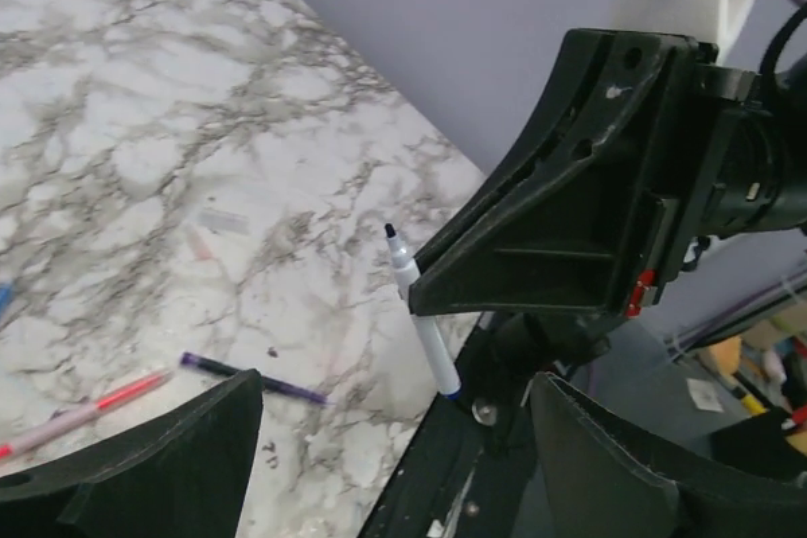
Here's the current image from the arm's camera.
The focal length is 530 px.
Input: Say whether the blue pen at (2, 296) is less than 20 in from the pincer tips. Return a boolean.
Output: true
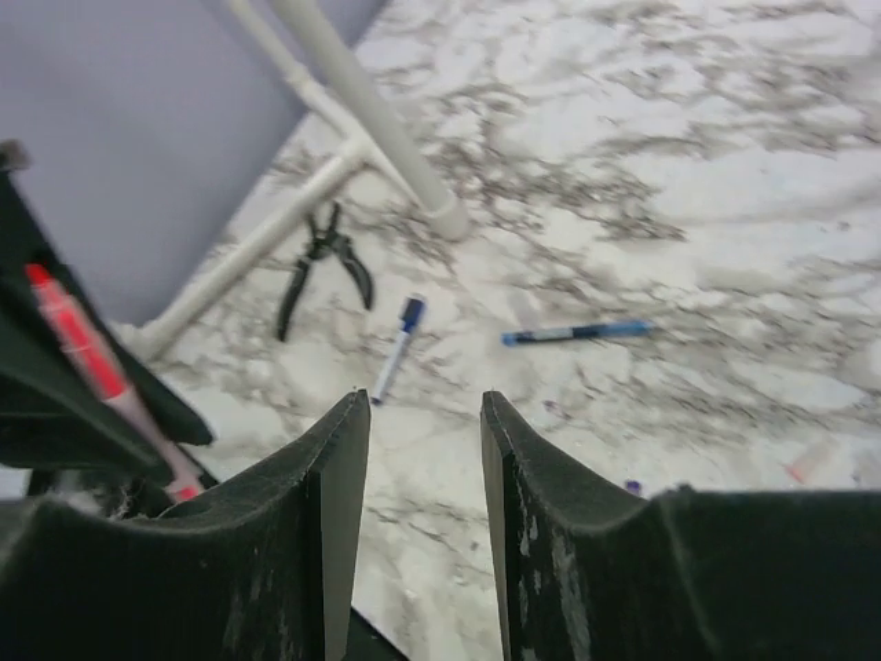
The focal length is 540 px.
Input: Say whether the blue pen at (415, 306) is less than 8 in from the pincer tips. Return a boolean.
Output: false
